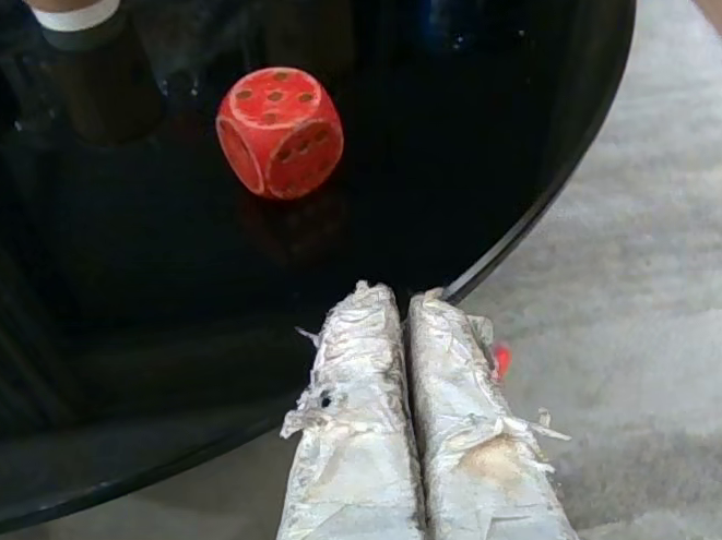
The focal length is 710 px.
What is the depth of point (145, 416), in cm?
31.2
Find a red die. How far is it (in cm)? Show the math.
Position in the image: (276, 117)
Edges: (255, 72), (305, 193)
Apparent size = √((305 - 255)² + (193 - 72)²) = 131 px
True size ≈ 6.5 cm
Depth = focal length × true size / apparent size = 710 × 6.5 / 131 = 35.2 cm
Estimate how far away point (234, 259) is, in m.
0.358
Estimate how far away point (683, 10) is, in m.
1.127
